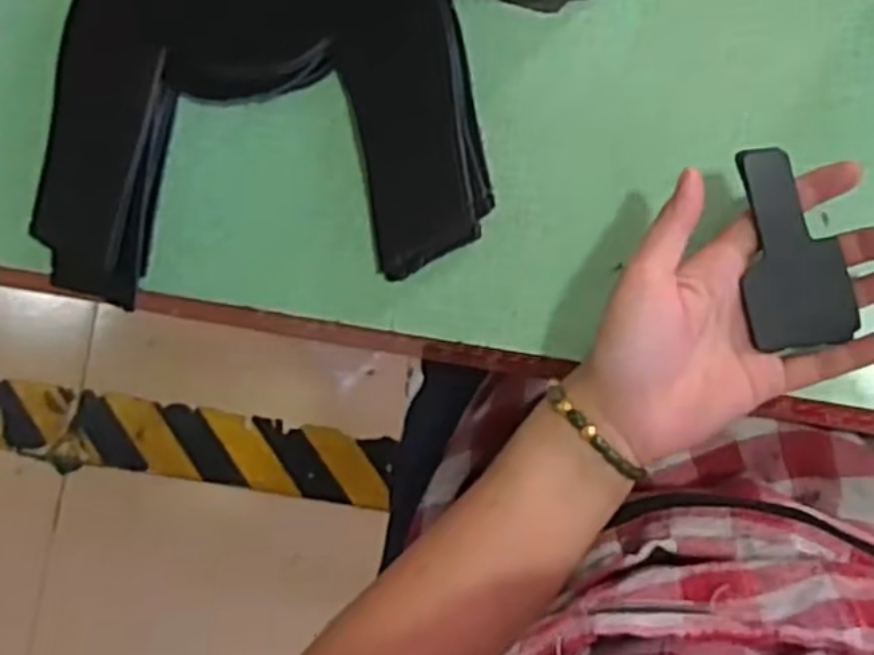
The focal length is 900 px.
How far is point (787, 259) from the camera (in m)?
0.40
